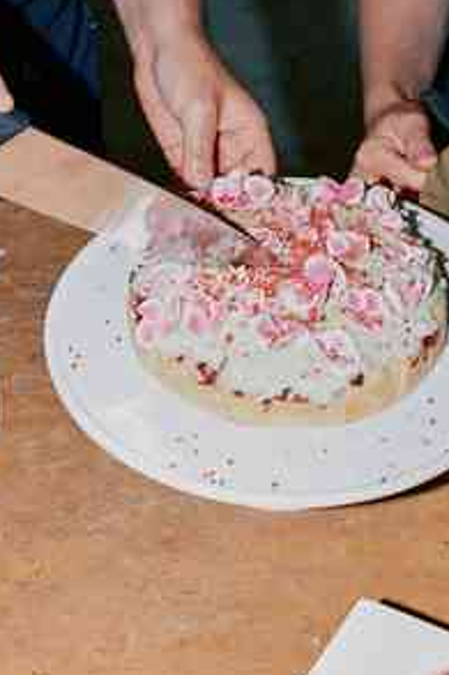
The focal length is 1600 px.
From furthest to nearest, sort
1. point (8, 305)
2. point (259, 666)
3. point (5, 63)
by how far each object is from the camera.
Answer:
point (5, 63)
point (8, 305)
point (259, 666)

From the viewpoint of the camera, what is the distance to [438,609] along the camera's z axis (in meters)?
1.07

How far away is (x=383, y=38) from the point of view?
167 cm

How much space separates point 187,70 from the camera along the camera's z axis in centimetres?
149

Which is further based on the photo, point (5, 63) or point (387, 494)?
point (5, 63)

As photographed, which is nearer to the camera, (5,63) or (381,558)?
(381,558)

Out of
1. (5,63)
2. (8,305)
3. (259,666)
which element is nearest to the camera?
(259,666)

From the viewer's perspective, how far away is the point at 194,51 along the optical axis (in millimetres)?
1511

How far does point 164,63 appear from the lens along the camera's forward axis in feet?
4.98

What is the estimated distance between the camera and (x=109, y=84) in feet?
10.3

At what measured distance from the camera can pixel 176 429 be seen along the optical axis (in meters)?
1.11

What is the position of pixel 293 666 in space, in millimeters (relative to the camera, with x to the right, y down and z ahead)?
(45, 216, 1046)

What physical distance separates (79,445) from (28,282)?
0.19m

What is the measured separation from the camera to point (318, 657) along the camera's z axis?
40.9 inches

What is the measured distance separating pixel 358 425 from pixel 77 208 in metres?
0.27

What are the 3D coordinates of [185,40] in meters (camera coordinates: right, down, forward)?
(-0.04, -0.28, 1.53)

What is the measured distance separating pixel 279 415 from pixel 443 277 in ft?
0.59

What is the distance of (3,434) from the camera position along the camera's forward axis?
3.95 feet

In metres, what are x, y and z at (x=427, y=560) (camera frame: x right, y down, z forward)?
(0.14, 0.16, 1.11)

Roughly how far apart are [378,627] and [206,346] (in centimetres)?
24

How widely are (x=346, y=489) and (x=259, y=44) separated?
7.84 ft

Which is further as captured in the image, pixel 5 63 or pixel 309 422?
pixel 5 63

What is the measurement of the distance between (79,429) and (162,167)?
176 cm
